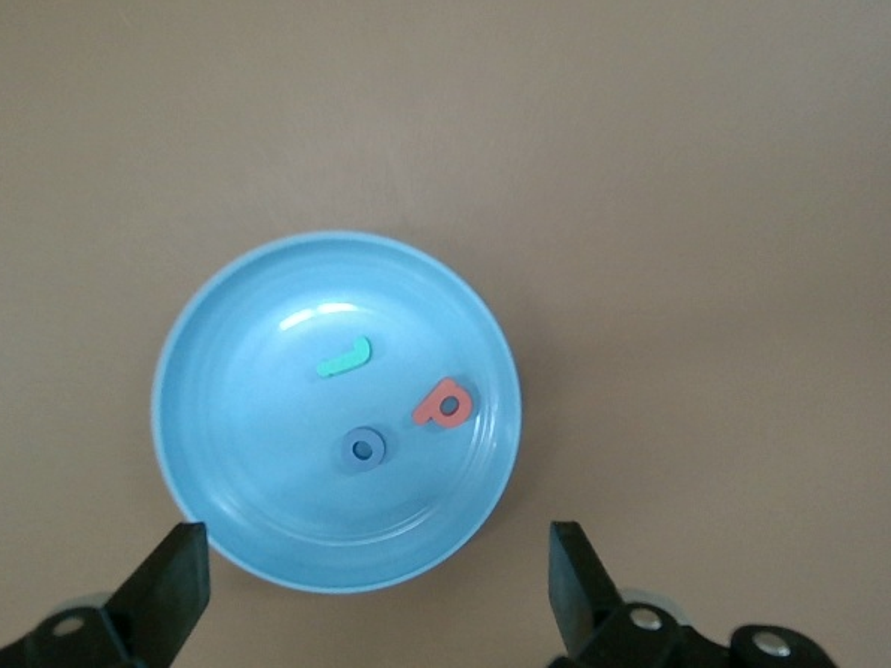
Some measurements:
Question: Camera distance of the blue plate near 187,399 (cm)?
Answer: ~31.6 centimeters

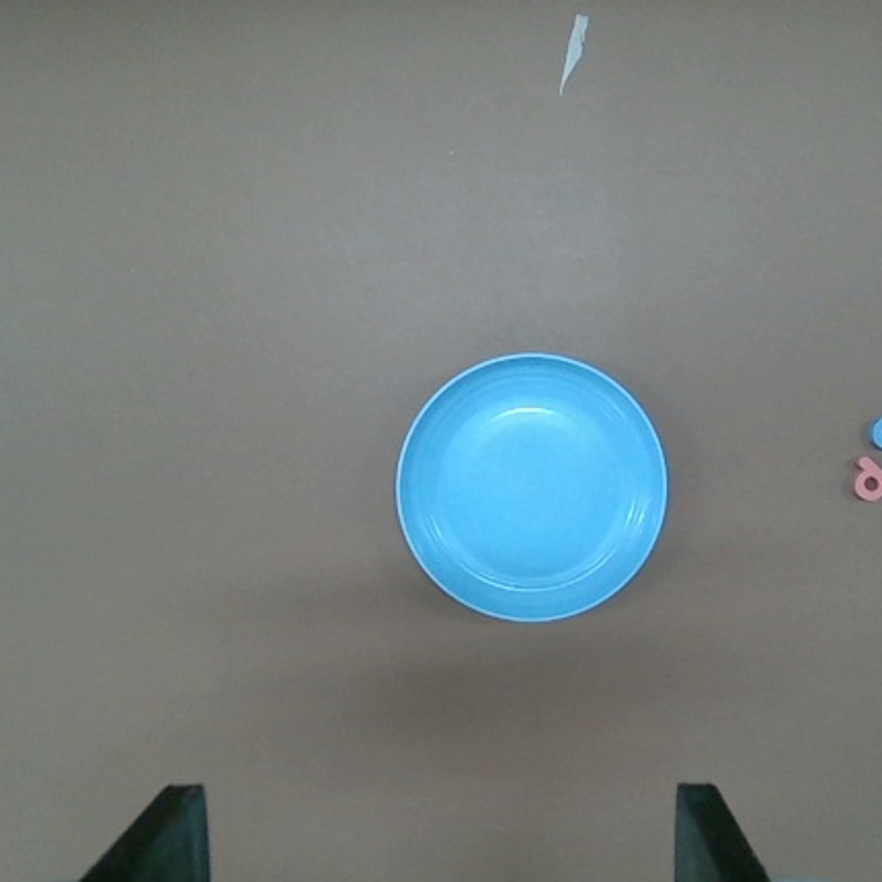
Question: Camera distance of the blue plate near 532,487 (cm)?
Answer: ~59.9 centimeters

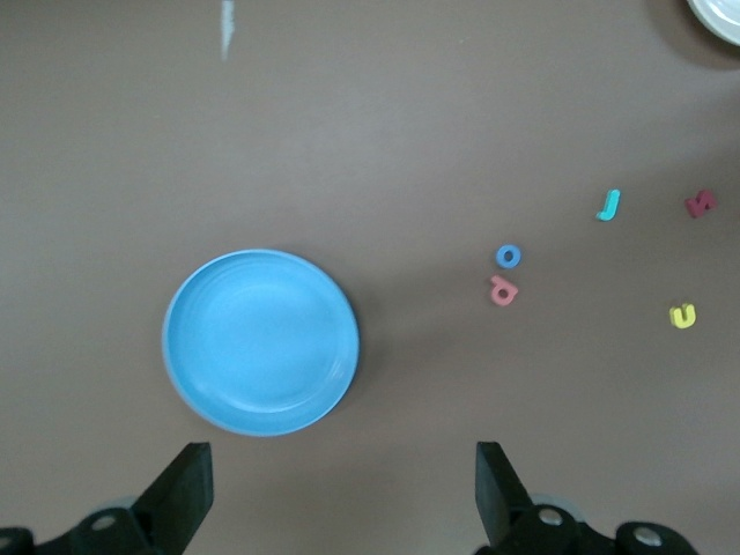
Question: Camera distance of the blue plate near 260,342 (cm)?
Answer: ~47.5 centimeters

